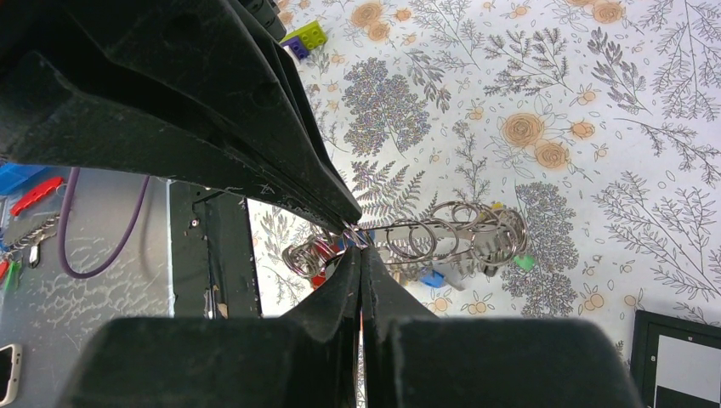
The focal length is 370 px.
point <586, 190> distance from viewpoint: 34.2 centimeters.
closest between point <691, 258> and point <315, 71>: Point <691, 258>.
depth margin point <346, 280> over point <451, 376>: 7.3 centimeters.
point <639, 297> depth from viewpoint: 30.2 centimeters.
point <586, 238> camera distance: 32.9 centimeters.
